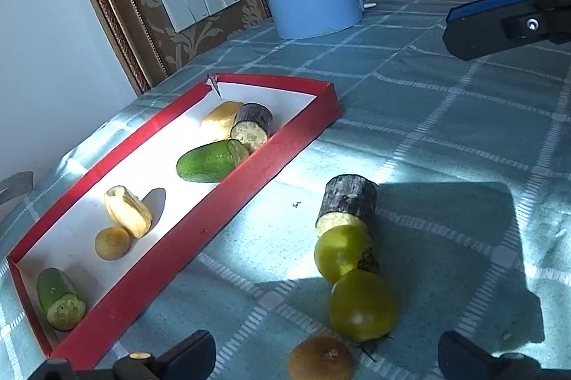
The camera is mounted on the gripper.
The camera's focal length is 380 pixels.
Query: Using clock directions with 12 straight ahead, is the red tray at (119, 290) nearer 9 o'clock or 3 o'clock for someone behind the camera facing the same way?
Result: 9 o'clock
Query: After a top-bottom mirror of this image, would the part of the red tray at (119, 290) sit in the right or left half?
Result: left
